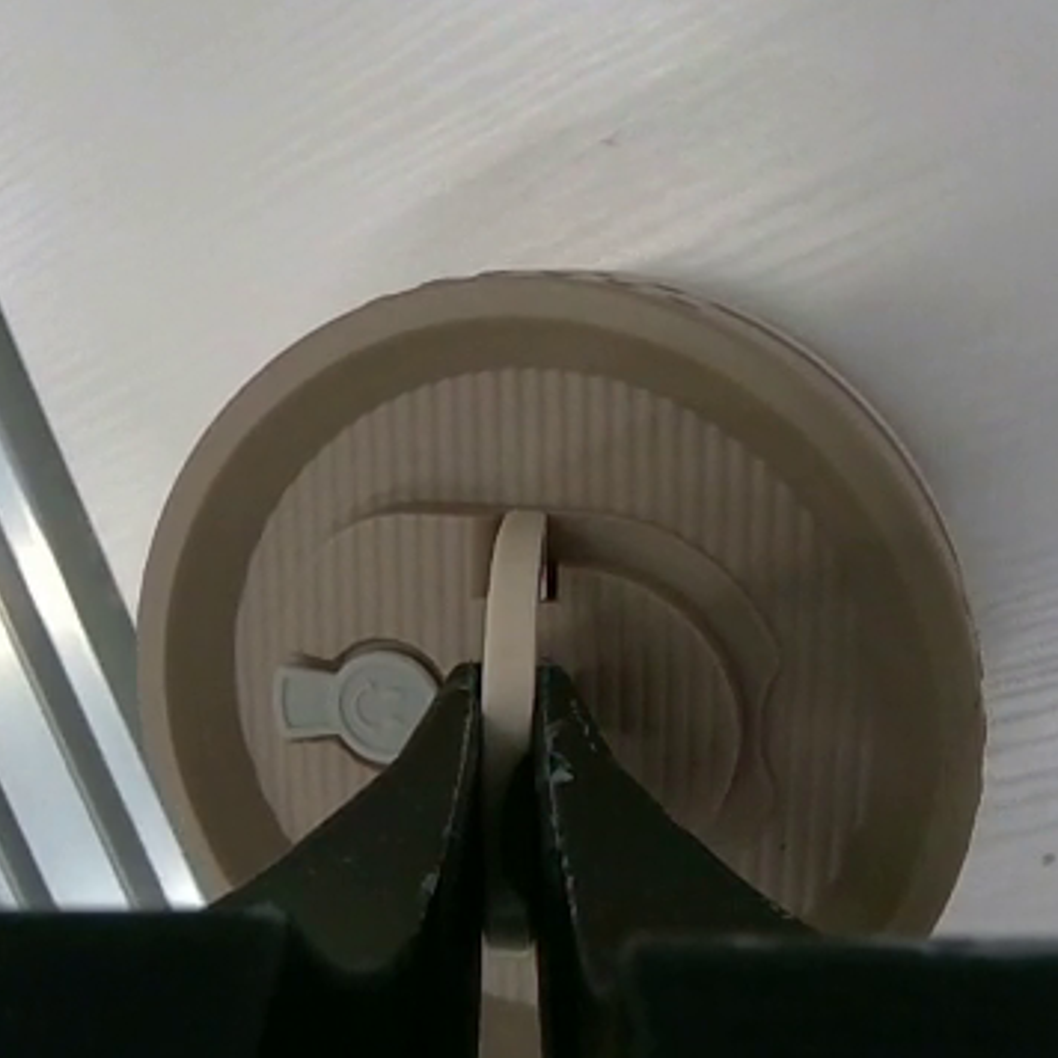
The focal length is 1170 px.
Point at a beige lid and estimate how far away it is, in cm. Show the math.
Position in the image: (756, 622)
Edge pixels: (146, 565), (968, 620)
Size in pixels = sqrt((968 - 146)^2 + (620 - 565)^2) = 824 px
Physical size ≈ 10.7 cm
Depth = focal length * physical size / size in pixels = 1170 * 10.7 / 824 = 15.2 cm
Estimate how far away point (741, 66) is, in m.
0.188
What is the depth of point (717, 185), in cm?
19.2
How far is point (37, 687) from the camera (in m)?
0.252
